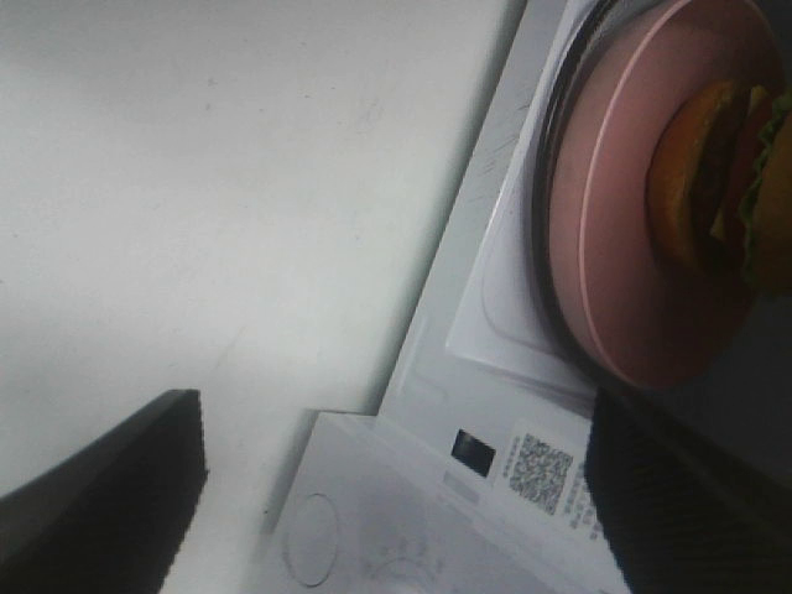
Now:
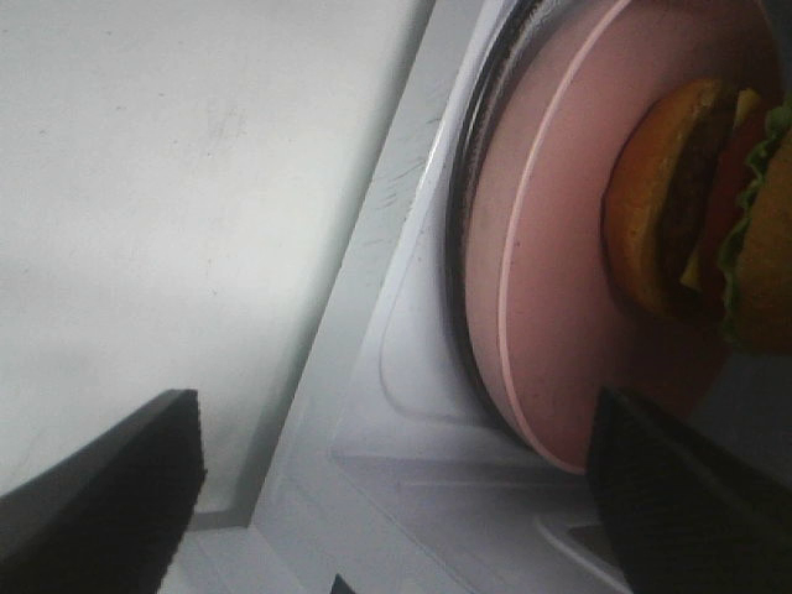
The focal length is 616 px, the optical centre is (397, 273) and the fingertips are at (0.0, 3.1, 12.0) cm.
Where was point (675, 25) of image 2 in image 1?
[701, 39]
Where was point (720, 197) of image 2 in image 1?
[740, 164]
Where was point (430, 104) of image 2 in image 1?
[519, 96]
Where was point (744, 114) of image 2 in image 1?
[755, 104]
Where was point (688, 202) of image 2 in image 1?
[714, 171]
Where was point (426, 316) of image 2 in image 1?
[515, 259]
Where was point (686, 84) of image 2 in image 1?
[709, 85]
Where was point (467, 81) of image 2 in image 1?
[548, 79]
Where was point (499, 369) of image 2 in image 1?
[579, 297]
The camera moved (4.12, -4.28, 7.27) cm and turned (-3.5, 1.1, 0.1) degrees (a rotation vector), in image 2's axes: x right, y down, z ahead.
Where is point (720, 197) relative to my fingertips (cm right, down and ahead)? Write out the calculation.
In image 1: (740, 164)
Lens distortion: small
Without the rotation = (740, 164) rotated by (3.5, -1.1, -0.1) degrees = (729, 125)
Shift in y = 125 - 197 = -72 px
Pixels from centre = 125 - 273 = -148 px
Depth = (focal length × move down - pixels from centre × move ahead) / shift = (616 × (-4.28) - (-148) × 7.27) / (-72) = (-2636.48 - (-1075.96)) / (-72) = -1560.52 / (-72) = 21.7 cm
Right of the camera = (x - centre x) × depth / focal length = (720 - 397) × 21.7 / 616 = 11.4 cm
Down from the camera = (y - centre y) × depth / focal length = (197 - 273) × 21.7 / 616 = -2.7 cm
From the fingertips = (right, down, depth) - fingertips = (11.4, -2.7, 21.7) - (0.0, 3.1, 12.0) = (11.4, -5.8, 9.7) cm
Between the fingers? no
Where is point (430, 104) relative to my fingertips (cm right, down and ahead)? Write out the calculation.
In image 1: (519, 96)
Lens distortion: small
Without the rotation = (519, 96) rotated by (3.5, -1.1, -0.1) degrees = (509, 55)
Shift in x = 509 - 430 = 79 px
Pixels from centre = 509 - 397 = 112 px
Depth = (focal length × move right - pixels from centre × move ahead) / shift = (616 × 4.12 - 112 × 7.27) / 79 = (2537.92 - 814.24) / 79 = 1723.68 / 79 = 21.8 cm
Right of the camera = (x - centre x) × depth / focal length = (430 - 397) × 21.8 / 616 = 1.2 cm
Down from the camera = (y - centre y) × depth / focal length = (104 - 273) × 21.8 / 616 = -6.0 cm
From the fingertips = (right, down, depth) - fingertips = (1.2, -6.0, 21.8) - (0.0, 3.1, 12.0) = (1.2, -9.1, 9.8) cm
Between the fingers? no
